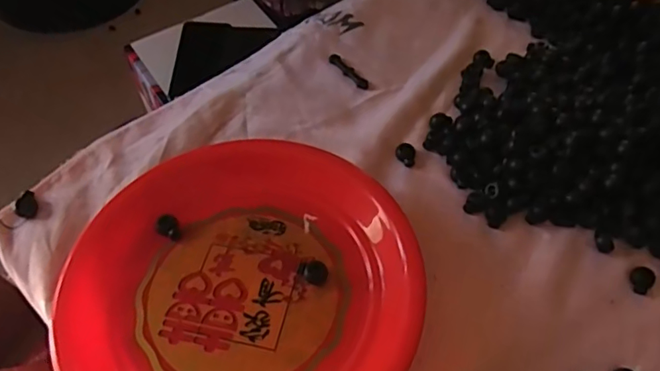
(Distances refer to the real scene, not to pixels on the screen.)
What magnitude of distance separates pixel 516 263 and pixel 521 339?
0.064 m

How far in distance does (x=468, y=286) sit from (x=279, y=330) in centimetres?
15.8

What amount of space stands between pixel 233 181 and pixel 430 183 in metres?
0.176

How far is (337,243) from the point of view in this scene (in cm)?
42.0

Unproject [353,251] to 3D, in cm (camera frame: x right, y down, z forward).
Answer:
(1.9, 5.2, 41.3)

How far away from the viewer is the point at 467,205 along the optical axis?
0.462 meters

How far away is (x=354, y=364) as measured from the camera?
36.1 cm

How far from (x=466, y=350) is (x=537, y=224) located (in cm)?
13.3

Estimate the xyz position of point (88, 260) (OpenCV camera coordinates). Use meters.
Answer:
(-0.183, 0.057, 0.399)

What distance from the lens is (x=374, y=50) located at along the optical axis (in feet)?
1.868

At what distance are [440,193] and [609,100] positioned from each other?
0.661 ft

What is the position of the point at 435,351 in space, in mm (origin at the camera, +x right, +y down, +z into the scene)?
(81, 127, 403)

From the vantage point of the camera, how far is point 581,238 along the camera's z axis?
0.451 meters

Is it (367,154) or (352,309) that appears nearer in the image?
(352,309)

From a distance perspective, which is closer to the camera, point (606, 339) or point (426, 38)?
point (606, 339)

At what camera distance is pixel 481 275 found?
431 millimetres

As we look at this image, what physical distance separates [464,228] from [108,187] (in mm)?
312

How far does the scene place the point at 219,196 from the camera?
44.3 cm

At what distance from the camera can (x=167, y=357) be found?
37.2 cm

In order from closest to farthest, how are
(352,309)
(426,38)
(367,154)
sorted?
(352,309)
(367,154)
(426,38)

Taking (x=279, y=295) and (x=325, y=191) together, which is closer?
(x=279, y=295)

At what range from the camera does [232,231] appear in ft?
1.413

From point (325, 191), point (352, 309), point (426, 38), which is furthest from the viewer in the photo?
point (426, 38)
